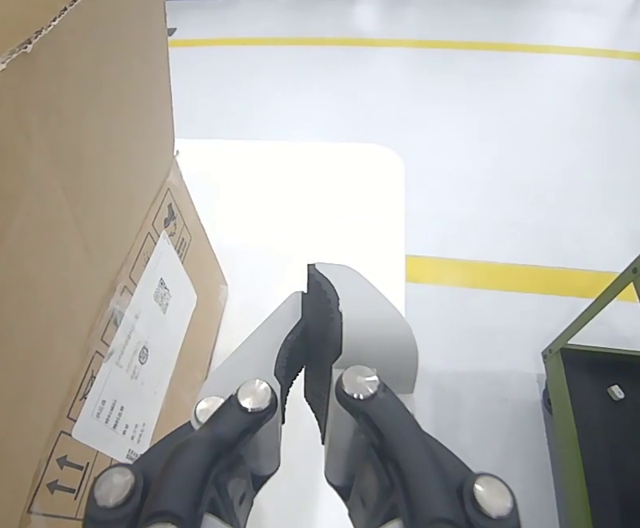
How far into the scene is the spot at pixel (383, 257), counting from the camera, in centimeters?
=> 39.8cm
What distance separates the spot at pixel (452, 390) from the camera, in centimeters?
=> 92.6cm
At what distance from the camera does the spot at pixel (436, 415) appear, in centimeters?
=> 88.8cm
Please tell me the depth of the spot at pixel (574, 474) as seen from the camera. Use centimeters.
=> 69.9cm
